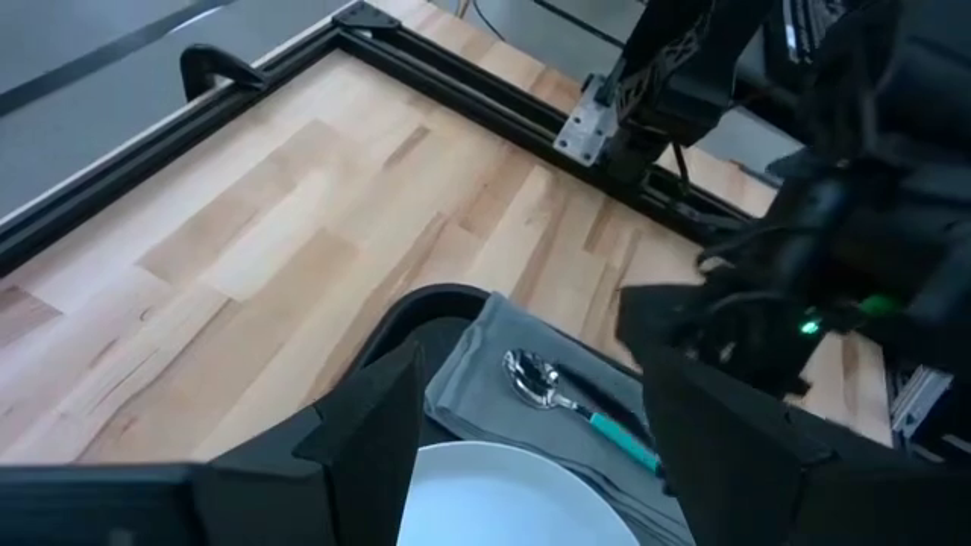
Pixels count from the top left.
Looking through the camera, the teal-handled spoon @ x=534, y=378 is about 16 inches away.
The tool-frame vertical offset from the gripper line to the teal-handled spoon @ x=534, y=378 comes out to 6 inches down.
